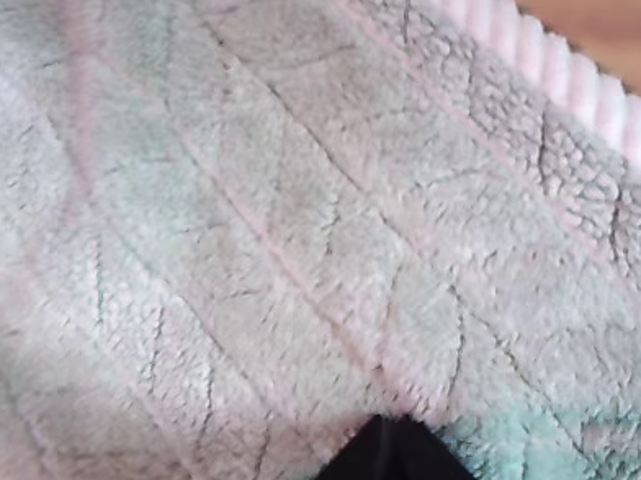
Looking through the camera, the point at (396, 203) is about 13.6cm away.
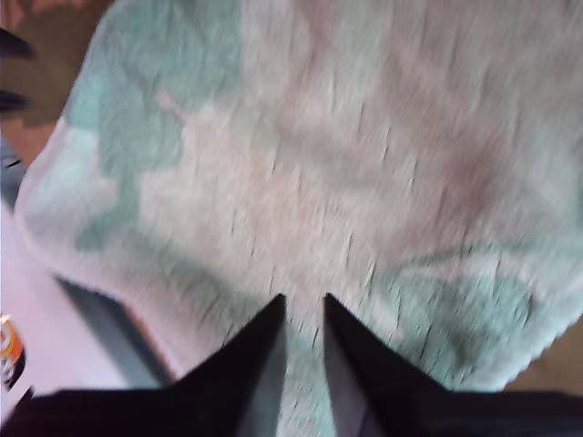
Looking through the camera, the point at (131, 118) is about 24.4cm away.
